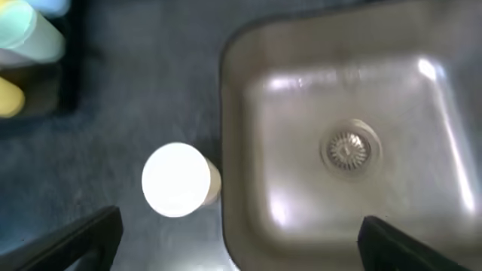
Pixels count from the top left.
For the white cup seen at (181,176), is its width over 20 cm?
(1) Yes
(2) No

2

The white cup seen at (181,176) — depth?
(1) 43.8 cm
(2) 8.2 cm
(3) 25.0 cm
(4) 14.3 cm

3

